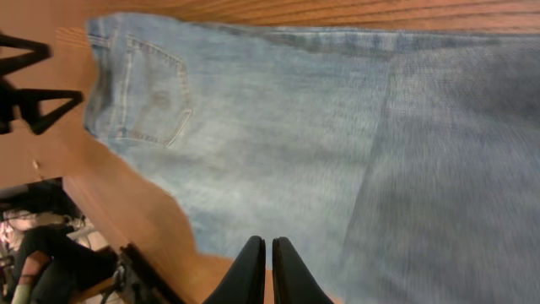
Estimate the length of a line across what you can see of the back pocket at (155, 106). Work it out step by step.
Actual size ≈ 12.1 cm
Endpoints: (151, 141), (163, 50)
Size in the image = sqrt((163 - 151)^2 + (141 - 50)^2) = 92 px
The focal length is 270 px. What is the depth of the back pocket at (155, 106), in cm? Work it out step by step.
Depth = focal length * actual size / size in the image = 270 * 12.1 / 92 = 35.5 cm
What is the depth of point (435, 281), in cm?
18.8
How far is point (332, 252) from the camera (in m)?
0.238
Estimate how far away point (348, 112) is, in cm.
21.4
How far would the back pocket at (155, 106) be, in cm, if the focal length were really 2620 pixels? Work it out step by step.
Depth = focal length * actual size / size in the image = 2620 * 12.1 / 92 = 344.6 cm
